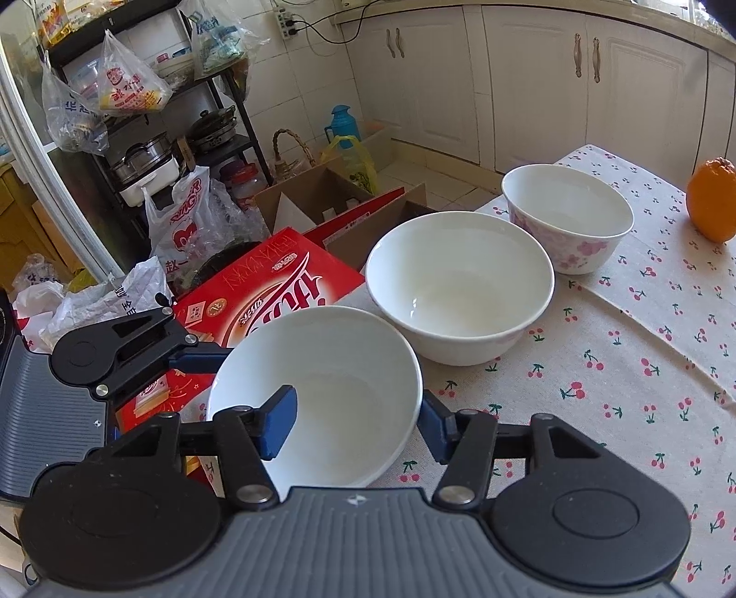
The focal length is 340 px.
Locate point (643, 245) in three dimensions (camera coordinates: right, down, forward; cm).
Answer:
(27.0, -6.6, 23.3)

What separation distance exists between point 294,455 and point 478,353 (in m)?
0.107

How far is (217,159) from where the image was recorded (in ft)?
3.692

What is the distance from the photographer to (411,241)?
22.6 cm

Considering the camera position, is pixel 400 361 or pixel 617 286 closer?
pixel 400 361

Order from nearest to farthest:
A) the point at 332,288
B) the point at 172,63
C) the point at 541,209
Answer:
the point at 541,209, the point at 332,288, the point at 172,63

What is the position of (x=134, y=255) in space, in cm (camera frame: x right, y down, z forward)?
(-84.8, -23.3, 109.8)

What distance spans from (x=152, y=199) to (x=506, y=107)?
128.6cm

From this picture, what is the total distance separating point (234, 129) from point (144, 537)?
1.495 meters

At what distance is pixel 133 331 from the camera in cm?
16.9

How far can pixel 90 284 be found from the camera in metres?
0.727

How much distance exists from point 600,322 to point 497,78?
111.9 cm

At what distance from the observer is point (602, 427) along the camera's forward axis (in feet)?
0.514

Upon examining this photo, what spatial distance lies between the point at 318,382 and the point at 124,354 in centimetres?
11.2

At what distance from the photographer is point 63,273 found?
0.860m

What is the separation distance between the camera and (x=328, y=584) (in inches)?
1.45

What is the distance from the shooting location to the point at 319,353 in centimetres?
17.5

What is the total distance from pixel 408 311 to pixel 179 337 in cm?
14.7

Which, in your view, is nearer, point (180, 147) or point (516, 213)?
point (516, 213)

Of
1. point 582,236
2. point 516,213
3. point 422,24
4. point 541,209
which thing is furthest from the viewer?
point 422,24

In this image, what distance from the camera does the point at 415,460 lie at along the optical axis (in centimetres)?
17.6

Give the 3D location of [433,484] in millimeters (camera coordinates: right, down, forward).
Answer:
(41, 89, 164)
